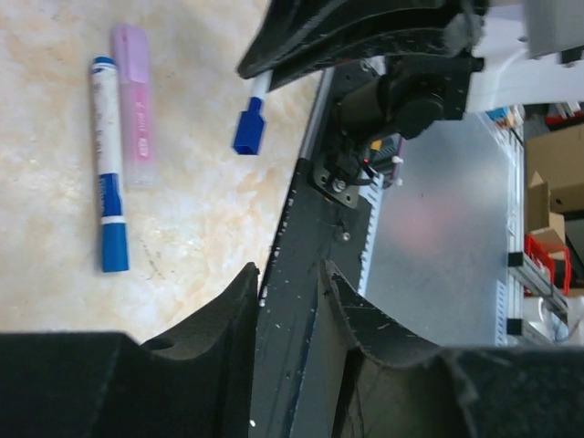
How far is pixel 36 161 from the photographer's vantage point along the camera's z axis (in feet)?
0.776

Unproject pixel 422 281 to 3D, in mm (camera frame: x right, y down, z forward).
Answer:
(168, 81, 509)

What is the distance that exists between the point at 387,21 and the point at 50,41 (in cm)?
21.2

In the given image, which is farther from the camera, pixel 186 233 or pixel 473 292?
pixel 473 292

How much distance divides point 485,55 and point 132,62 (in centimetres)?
27.4

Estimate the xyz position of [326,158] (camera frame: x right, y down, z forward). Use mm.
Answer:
(35, -63, 410)

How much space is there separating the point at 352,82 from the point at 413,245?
0.716ft

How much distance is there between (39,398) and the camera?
0.031 metres

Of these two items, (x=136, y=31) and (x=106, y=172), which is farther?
(x=136, y=31)

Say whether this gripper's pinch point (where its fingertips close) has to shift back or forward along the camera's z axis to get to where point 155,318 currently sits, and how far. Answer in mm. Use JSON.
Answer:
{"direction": "forward", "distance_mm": 122}

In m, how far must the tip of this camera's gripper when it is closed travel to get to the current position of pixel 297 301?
0.219

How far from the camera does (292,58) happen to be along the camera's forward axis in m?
0.227

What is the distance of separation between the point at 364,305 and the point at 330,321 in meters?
0.016

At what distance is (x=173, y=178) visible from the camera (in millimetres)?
298

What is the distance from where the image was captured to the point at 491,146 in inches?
30.16

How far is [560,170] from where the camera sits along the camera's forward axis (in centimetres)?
349.1

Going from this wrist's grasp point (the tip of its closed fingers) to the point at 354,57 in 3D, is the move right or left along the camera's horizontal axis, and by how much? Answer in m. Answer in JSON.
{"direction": "right", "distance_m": 0.036}

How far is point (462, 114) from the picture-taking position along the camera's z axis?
0.352 metres

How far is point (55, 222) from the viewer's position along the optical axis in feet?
0.783

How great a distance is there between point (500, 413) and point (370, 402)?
0.034 m

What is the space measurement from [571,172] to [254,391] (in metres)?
4.024

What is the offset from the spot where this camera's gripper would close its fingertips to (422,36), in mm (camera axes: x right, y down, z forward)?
(66, -110, 45)

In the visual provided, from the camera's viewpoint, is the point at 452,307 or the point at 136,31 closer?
the point at 136,31

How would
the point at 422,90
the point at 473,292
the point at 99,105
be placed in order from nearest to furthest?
the point at 99,105, the point at 422,90, the point at 473,292

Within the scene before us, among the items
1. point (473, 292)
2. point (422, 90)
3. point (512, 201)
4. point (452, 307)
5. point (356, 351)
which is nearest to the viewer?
point (356, 351)

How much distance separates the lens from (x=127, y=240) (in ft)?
0.839

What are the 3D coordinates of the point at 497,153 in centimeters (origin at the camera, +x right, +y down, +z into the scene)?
(41.2, -13.1, 78.8)
